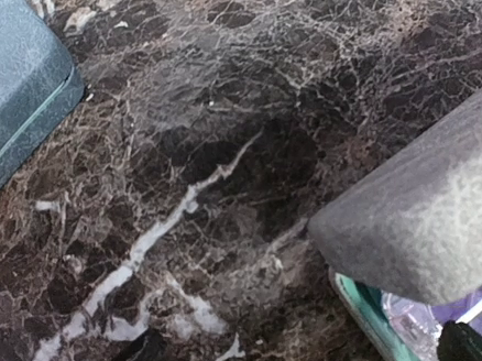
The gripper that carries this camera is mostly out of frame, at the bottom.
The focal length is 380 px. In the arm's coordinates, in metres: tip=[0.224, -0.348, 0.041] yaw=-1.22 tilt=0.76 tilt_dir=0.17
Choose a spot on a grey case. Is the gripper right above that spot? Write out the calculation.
Grey case: at (18, 80)
Going straight down, the gripper lands at: (293, 332)
Error right in the image ≈ -0.095 m
Error up in the image ≈ 0.075 m
Image right, in the arm's axes = (cos(yaw), sin(yaw)) = (cos(-1.22), sin(-1.22)) = (0.344, -0.939)
Image up, in the arm's axes = (-sin(yaw), cos(yaw)) = (0.939, 0.344)
Move = error right × image right + error up × image up = -0.095 × (0.344, -0.939) + 0.075 × (0.939, 0.344) = (0.038, 0.115) m
Goal = tip + move = (0.224, -0.348) + (0.038, 0.115) = (0.262, -0.233) m
Distance to move = √(0.038² + 0.115²) = 0.121 m
Lined up (within 0.02 m)? 0.121 ≥ 0.02, so no
